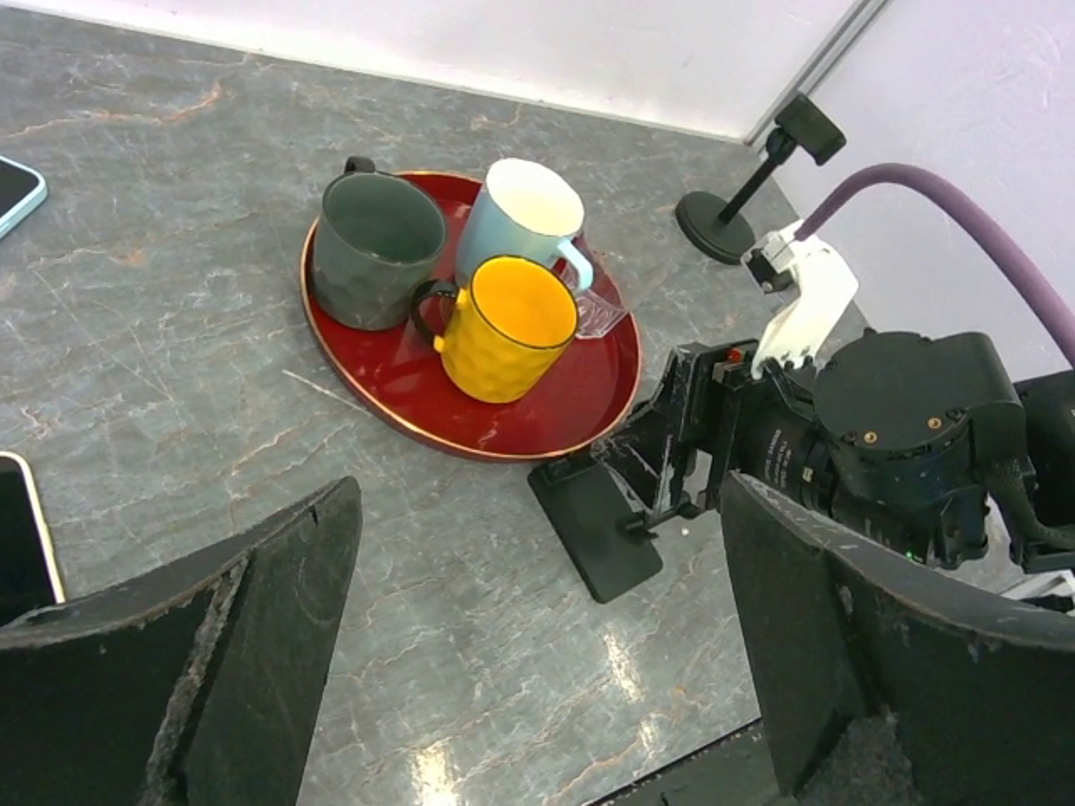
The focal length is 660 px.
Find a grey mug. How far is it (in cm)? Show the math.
Location: (382, 227)
Endpoints: (331, 316), (406, 180)
Apparent span = sqrt((406 - 331)^2 + (316 - 180)^2) = 155 px
Physical span ≈ 11.6 cm
Distance = focal length * physical span / apparent span = 660 * 11.6 / 155 = 49.4 cm
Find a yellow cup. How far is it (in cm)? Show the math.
Location: (513, 323)
Endpoints: (442, 360), (559, 282)
Apparent span = sqrt((559 - 442)^2 + (360 - 282)^2) = 141 px
Physical span ≈ 11.0 cm
Distance = focal length * physical span / apparent span = 660 * 11.0 / 141 = 51.5 cm
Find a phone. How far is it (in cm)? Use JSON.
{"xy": [31, 586], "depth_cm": 33.4}
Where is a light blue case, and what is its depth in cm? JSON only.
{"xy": [36, 197], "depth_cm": 44.8}
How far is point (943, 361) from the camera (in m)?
0.248
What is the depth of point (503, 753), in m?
0.402
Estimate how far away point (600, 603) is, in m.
0.484
